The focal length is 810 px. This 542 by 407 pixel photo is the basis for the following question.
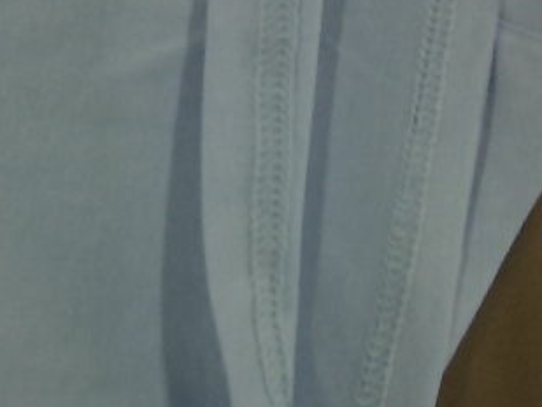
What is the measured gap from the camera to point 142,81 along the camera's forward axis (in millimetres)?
189

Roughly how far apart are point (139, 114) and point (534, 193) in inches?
3.80

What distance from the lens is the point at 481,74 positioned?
20.0 cm

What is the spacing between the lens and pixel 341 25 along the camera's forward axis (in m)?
0.20

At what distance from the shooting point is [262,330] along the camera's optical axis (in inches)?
7.36

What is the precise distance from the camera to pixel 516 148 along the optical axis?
20.1 centimetres

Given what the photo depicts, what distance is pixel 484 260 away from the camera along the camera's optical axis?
0.654 ft

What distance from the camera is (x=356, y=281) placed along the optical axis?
19.2cm

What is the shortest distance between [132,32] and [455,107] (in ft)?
0.26

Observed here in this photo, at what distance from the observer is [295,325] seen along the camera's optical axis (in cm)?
18.9

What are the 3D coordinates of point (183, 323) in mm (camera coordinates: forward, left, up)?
(187, 20, -27)

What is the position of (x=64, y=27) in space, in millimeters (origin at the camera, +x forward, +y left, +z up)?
(188, 49, 42)

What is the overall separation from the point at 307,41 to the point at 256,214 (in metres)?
0.04

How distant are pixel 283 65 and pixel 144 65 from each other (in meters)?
0.03

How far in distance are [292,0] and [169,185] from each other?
0.05m

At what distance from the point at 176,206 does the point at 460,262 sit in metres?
0.07

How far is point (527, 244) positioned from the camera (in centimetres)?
20.2

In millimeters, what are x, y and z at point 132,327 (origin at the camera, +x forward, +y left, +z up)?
(185, 32, -28)
